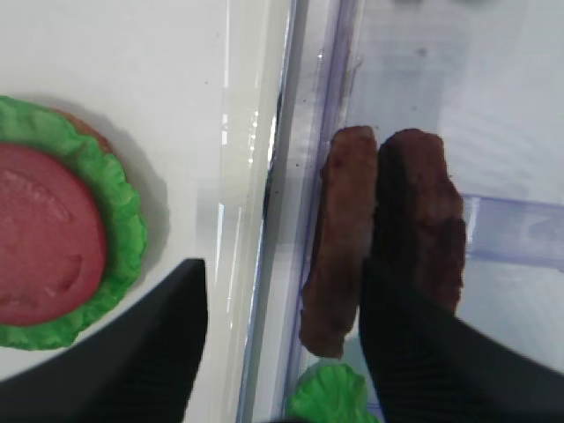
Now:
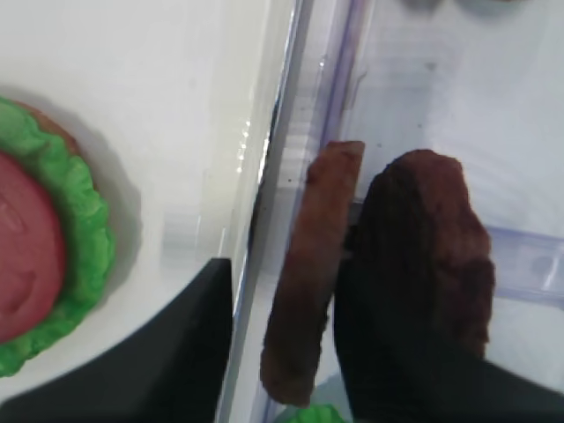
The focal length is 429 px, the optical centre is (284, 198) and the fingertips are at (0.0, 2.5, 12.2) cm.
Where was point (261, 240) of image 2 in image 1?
[275, 219]
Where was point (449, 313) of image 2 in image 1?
[428, 265]
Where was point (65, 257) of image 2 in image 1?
[106, 241]
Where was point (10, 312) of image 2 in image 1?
[62, 290]
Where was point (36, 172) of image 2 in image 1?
[76, 169]
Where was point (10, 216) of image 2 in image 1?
[57, 208]
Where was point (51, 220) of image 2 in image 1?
[92, 210]
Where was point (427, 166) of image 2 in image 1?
[412, 143]
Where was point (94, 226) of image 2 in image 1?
[129, 213]
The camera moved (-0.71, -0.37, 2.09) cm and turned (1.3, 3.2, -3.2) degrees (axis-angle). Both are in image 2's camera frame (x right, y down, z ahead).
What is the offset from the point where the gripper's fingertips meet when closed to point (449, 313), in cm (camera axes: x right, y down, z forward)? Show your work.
In image 1: (428, 265)
Lens distortion: small
Corrected for the turn = (428, 265) rotated by (-1.3, -3.2, 3.2) degrees = (398, 281)
Shift in x = 398 - 449 = -51 px
Pixels from centre = 398 - 284 = 114 px
Depth = (focal length × move right - pixels from centre × move ahead) / shift = (429 × (-0.71) - 114 × 2.09) / (-51) = (-304.59 - 238.26) / (-51) = -542.85 / (-51) = 10.6 cm
Right of the camera = (x - centre x) × depth / focal length = (449 - 284) × 10.6 / 429 = 4.1 cm
Down from the camera = (y - centre y) × depth / focal length = (313 - 198) × 10.6 / 429 = 2.8 cm
From the fingertips = (right, down, depth) - fingertips = (4.1, 2.8, 10.6) - (0.0, 2.5, 12.2) = (4.1, 0.3, -1.6) cm
Between the fingers? maybe
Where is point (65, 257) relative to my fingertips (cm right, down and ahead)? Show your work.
In image 1: (106, 241)
Lens distortion: small
Corrected for the turn = (106, 241) rotated by (-1.3, -3.2, 3.2) degrees = (74, 241)
Shift in y = 241 - 257 = -16 px
Pixels from centre = 241 - 198 = 43 px
Depth = (focal length × move down - pixels from centre × move ahead) / shift = (429 × (-0.37) - 43 × 2.09) / (-16) = (-158.73 - 89.87) / (-16) = -248.6 / (-16) = 15.5 cm
Right of the camera = (x - centre x) × depth / focal length = (65 - 284) × 15.5 / 429 = -7.9 cm
Down from the camera = (y - centre y) × depth / focal length = (257 - 198) × 15.5 / 429 = 2.1 cm
From the fingertips = (right, down, depth) - fingertips = (-7.9, 2.1, 15.5) - (0.0, 2.5, 12.2) = (-7.9, -0.4, 3.3) cm
Between the fingers? no
